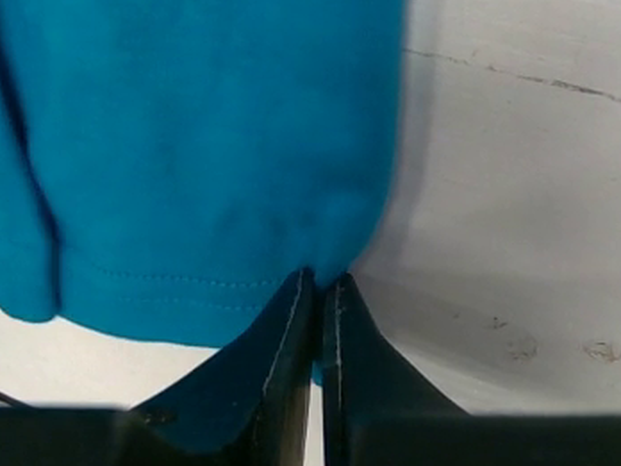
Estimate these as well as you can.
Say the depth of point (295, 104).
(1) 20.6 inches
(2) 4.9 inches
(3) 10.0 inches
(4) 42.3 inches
(2)
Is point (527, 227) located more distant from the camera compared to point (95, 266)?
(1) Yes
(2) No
(2)
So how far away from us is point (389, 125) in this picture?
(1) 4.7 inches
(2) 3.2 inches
(1)
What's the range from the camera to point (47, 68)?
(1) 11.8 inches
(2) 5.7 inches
(2)
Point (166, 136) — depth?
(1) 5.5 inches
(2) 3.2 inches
(1)
